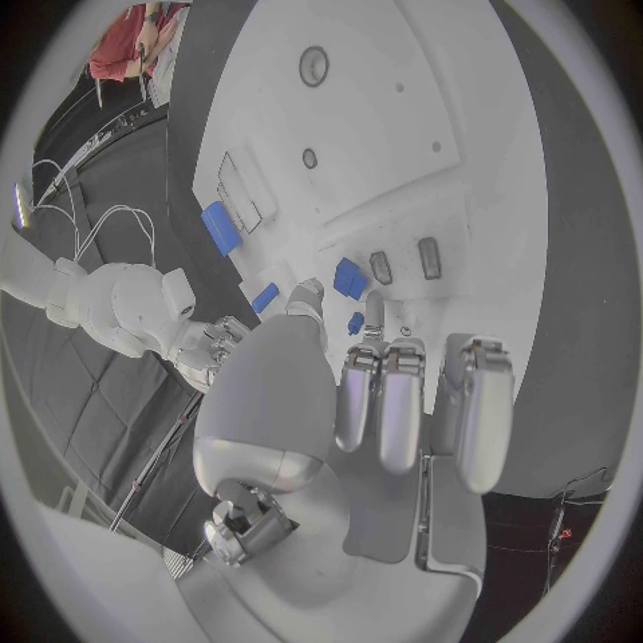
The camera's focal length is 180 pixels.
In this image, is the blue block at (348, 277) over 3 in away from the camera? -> Yep
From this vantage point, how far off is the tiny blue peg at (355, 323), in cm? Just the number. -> 17.7
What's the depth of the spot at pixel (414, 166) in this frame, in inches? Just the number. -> 3.2
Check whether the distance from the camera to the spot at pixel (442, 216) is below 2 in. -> Nope
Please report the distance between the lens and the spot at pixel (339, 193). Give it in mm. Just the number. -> 120
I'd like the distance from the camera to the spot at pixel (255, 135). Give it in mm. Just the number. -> 129
